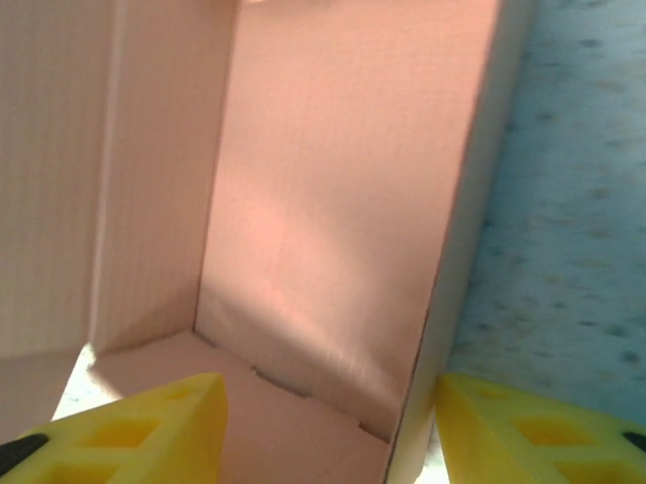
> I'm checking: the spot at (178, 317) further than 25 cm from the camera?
no
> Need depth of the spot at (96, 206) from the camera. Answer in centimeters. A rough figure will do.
12 cm
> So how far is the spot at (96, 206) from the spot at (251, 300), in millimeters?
57 mm
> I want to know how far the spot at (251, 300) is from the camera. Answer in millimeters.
138 mm
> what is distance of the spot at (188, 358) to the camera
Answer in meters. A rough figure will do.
0.14 m
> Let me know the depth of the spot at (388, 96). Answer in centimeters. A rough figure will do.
11 cm
